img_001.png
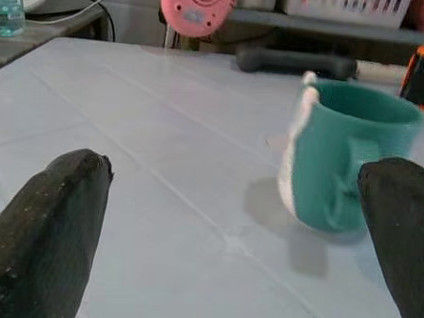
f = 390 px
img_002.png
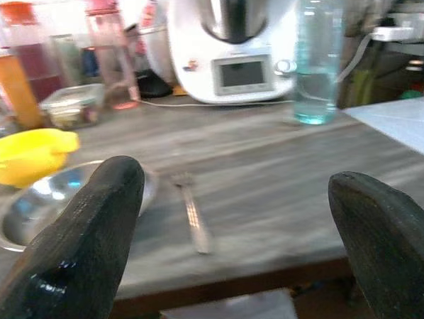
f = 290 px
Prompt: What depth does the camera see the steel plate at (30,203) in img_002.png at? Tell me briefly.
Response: It's roughly 12.4 inches from the lens.

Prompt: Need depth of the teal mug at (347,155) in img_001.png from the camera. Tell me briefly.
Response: It's 8.9 inches away.

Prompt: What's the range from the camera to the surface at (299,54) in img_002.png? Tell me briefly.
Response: 17.6 inches.

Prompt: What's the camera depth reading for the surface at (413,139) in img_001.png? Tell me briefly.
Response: Its depth is about 9.0 inches.

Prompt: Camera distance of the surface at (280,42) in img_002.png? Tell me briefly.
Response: 23.6 inches, roughly.

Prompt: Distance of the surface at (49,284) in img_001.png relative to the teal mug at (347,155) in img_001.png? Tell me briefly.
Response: 7.7 inches or so.

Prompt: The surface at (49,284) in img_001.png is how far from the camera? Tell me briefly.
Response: Estimated at 2.6 inches.

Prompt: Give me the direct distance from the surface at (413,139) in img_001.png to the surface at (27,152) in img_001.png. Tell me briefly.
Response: The distance is about 11.4 inches.

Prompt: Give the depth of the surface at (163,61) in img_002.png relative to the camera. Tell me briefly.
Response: Looks like 29.2 inches.

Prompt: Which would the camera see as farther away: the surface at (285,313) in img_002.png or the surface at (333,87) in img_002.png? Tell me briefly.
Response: My answer is the surface at (285,313) in img_002.png.

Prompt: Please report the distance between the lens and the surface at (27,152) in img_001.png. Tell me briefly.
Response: 12.5 inches.

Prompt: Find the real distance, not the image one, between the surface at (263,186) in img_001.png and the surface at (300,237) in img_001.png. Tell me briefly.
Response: Close to 2.5 inches.

